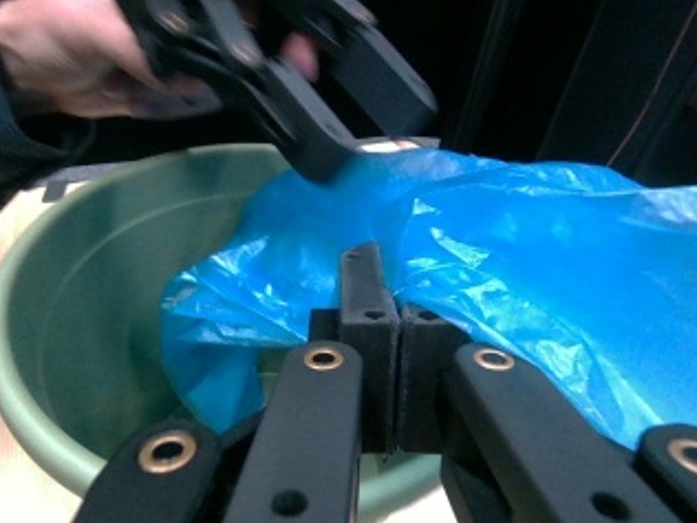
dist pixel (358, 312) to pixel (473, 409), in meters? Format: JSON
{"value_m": 0.026}
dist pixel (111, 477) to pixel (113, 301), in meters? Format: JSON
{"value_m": 0.227}
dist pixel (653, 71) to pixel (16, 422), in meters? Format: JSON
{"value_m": 1.604}
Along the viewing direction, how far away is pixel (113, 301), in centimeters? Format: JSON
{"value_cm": 25.4}
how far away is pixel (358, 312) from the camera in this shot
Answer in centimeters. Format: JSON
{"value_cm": 8.5}
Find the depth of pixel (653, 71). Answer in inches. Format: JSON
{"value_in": 52.0}
